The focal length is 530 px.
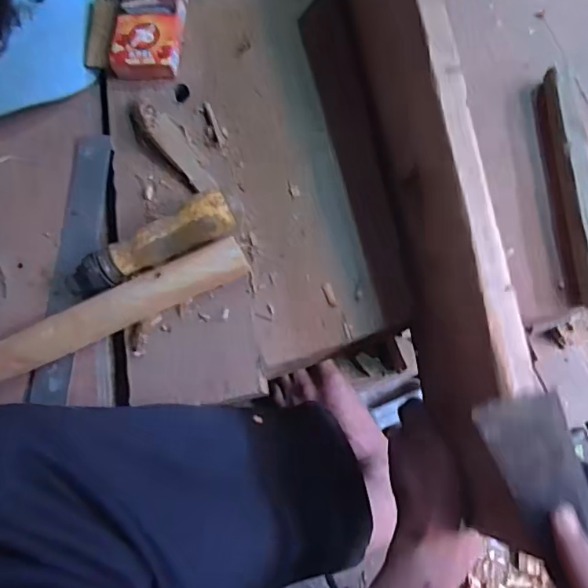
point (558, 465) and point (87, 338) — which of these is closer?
point (558, 465)

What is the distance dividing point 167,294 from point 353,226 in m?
0.147

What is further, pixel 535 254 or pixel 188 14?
pixel 188 14

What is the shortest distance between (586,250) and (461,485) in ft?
0.597

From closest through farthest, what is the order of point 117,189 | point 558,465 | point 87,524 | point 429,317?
point 87,524, point 558,465, point 429,317, point 117,189

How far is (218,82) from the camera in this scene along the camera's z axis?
1.443ft

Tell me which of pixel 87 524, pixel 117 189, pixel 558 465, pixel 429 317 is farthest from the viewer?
pixel 117 189

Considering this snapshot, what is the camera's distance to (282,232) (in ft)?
1.331

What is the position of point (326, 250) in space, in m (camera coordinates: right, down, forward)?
(0.025, -0.034, 0.399)

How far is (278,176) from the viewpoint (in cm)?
41.6

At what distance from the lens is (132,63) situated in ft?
1.395

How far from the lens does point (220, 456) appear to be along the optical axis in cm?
35.5

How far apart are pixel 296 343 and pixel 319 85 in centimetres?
21.5

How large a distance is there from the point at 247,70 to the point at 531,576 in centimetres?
96.5

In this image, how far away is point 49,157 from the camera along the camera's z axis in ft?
1.408

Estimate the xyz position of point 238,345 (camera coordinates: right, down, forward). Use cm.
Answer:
(-4.0, 3.6, 38.3)

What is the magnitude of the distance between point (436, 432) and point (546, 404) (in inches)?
3.89

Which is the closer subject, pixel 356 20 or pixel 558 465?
pixel 558 465

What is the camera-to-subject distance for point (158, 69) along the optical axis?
0.433 m

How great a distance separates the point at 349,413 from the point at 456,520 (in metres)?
0.195

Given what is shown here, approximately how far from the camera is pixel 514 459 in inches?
11.51

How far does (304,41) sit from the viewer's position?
44.3 cm

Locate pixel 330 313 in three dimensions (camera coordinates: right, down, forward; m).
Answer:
(0.027, 0.013, 0.385)
